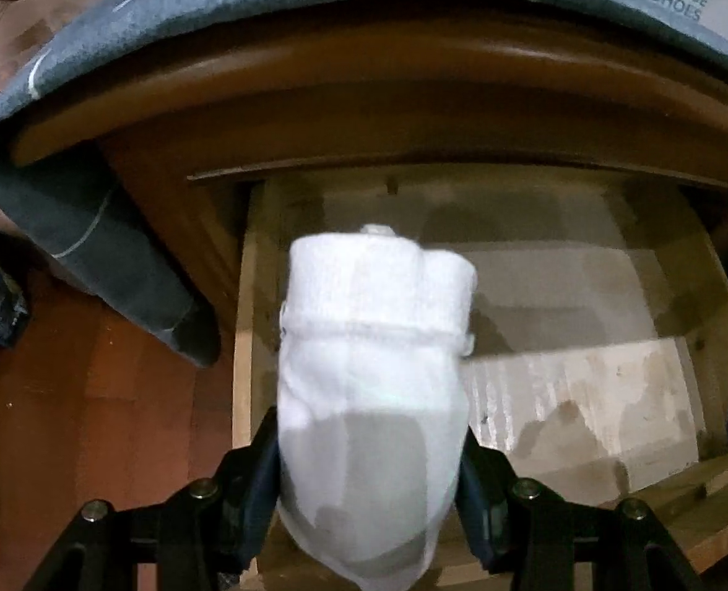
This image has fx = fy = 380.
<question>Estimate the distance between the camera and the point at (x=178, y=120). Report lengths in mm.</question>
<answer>122 millimetres</answer>
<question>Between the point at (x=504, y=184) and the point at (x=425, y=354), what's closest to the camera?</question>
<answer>The point at (x=425, y=354)</answer>
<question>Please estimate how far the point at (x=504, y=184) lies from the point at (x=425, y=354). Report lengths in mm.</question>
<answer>284 millimetres</answer>
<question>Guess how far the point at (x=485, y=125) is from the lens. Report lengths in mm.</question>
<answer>135 millimetres</answer>
